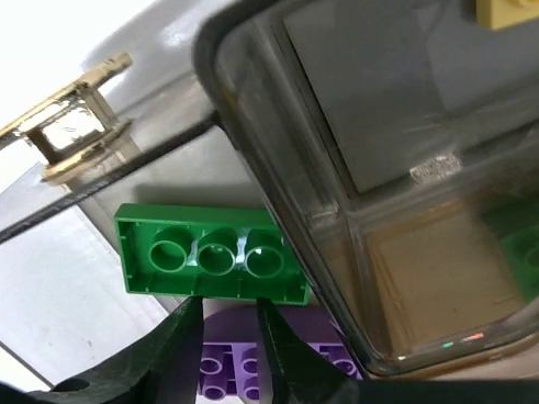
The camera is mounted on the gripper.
> Seen from the wrist camera, is moving the yellow lego located at <500, 8> toward the purple lego located at <231, 332> a move to the right or to the left?
left
> Imagine someone sliding the green brick located at <180, 249> over to the yellow lego located at <500, 8>. Right or left, in the image?
right
> Tell me whether the purple lego located at <231, 332> has to head closer to the camera or farther from the camera to reach the yellow lego located at <500, 8>.
closer
> To reach the yellow lego located at <500, 8>, which vertical direction in the picture must the green brick located at <180, 249> travel?
up
